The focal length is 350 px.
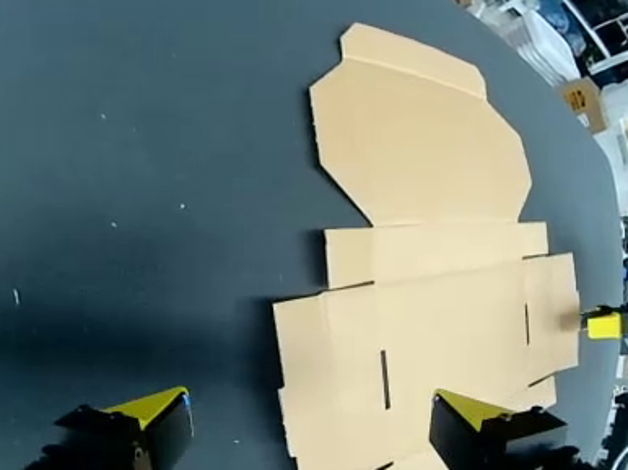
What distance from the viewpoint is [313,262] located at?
211mm

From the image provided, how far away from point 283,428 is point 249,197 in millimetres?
142

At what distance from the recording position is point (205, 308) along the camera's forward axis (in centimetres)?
18.0

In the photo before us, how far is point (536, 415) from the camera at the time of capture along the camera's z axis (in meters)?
0.07

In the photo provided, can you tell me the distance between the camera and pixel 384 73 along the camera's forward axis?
26.5cm

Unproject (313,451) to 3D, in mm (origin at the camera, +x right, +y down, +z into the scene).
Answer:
(0, 136, 186)

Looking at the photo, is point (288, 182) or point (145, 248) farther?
point (288, 182)

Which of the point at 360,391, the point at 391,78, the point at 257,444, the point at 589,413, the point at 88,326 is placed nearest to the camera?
the point at 88,326

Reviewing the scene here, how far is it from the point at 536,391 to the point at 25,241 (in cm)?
45.9

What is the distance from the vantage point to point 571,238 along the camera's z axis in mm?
374

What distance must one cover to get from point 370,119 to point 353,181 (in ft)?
0.18

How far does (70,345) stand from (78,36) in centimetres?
20.5

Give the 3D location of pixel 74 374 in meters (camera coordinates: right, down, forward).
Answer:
(-0.131, 0.072, 0.141)

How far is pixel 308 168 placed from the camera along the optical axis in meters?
0.22

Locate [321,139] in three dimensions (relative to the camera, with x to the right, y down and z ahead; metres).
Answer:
(0.005, -0.065, 0.226)

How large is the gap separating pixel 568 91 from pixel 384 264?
6.565 feet

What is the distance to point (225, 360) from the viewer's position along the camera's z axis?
0.18 m

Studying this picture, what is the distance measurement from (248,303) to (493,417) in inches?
5.67

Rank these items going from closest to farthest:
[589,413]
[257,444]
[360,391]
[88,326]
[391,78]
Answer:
[88,326] → [257,444] → [360,391] → [391,78] → [589,413]

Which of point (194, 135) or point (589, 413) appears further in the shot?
point (589, 413)

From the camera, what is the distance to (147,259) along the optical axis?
171 mm

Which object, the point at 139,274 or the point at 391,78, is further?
the point at 391,78

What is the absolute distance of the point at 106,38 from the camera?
177mm
